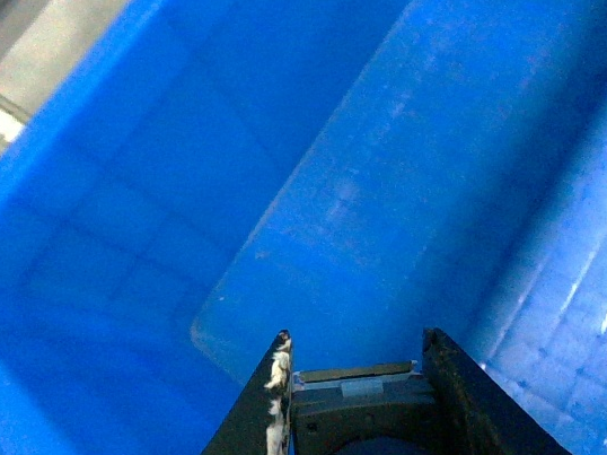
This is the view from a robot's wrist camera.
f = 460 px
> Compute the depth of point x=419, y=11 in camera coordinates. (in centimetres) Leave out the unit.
35.8
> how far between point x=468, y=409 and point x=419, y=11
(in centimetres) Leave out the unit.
35.4
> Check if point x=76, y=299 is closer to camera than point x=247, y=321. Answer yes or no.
Yes.
